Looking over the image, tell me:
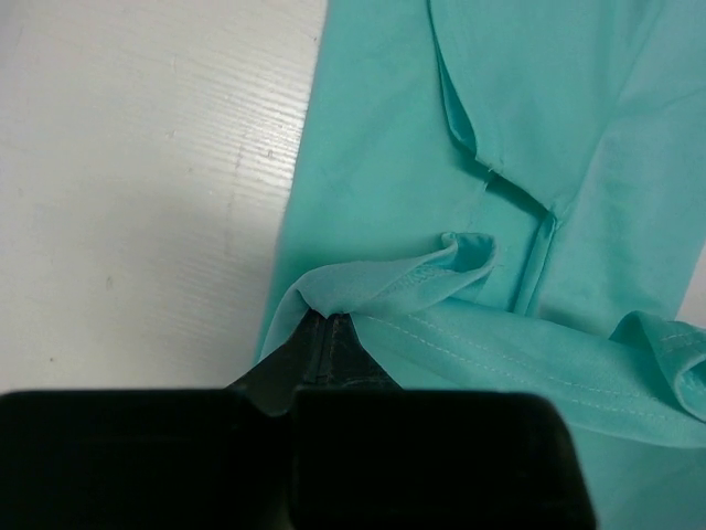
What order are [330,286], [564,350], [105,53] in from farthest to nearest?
[105,53] → [564,350] → [330,286]

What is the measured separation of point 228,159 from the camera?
0.221m

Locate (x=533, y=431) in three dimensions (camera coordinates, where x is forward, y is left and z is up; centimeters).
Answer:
(3.2, -1.4, -1.2)

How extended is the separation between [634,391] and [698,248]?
0.420 ft

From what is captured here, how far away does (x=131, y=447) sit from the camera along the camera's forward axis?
0.032 meters

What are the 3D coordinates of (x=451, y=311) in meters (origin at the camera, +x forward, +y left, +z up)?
(0.180, -0.044, -0.018)

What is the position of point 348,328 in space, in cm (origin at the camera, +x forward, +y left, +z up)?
(12.0, -0.1, -1.6)

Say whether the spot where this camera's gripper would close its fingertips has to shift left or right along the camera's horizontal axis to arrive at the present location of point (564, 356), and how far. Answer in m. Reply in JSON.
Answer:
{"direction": "right", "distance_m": 0.095}

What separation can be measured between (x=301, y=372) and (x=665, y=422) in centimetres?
15.8

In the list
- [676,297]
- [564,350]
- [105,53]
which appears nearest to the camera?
[564,350]

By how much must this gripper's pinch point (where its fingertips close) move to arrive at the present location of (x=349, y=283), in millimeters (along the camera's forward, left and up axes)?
(7, -7, 12)

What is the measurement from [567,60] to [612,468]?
0.238 m

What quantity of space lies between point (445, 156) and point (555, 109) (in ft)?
0.200

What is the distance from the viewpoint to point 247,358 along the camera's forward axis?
23.7 cm

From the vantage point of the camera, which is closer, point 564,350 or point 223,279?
point 564,350

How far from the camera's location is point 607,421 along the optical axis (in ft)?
0.558

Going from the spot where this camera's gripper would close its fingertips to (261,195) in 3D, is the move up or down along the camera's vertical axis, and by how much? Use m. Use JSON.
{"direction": "up", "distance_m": 0.055}

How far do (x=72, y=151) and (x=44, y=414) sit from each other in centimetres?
22.3

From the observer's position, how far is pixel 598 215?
23.3 centimetres

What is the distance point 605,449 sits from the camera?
255 millimetres

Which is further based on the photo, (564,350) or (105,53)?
(105,53)

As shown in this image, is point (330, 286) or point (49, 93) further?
point (49, 93)

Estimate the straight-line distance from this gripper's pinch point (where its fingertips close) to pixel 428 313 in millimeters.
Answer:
48

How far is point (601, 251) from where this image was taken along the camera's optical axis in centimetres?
23.7

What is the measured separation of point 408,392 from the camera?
0.035 m

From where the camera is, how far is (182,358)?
0.233 metres

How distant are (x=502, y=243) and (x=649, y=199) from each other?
0.084m
